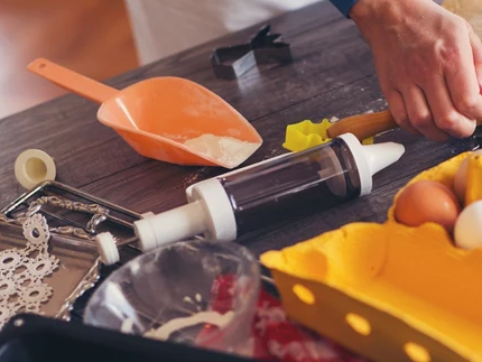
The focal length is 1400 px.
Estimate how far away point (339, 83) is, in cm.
124.3
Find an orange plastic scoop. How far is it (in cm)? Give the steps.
Location: (166, 117)
Opposite edges: (28, 66), (256, 149)
Apparent size = √((256 − 28)² + (149 − 66)²) = 243 px
Real size ≈ 20.7 cm
Distance = focal length × real size / apparent size = 1400 × 20.7 / 243 = 119.3 cm
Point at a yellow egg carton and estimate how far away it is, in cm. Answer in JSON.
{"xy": [460, 318], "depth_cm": 96.0}
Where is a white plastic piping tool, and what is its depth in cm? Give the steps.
Location: (271, 192)
Opposite edges: (139, 235), (402, 148)
Apparent size = √((402 − 139)² + (235 − 148)²) = 277 px
Real size ≈ 21.6 cm
Distance = focal length × real size / apparent size = 1400 × 21.6 / 277 = 109.2 cm
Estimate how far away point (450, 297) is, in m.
0.968
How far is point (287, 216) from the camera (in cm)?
109.6
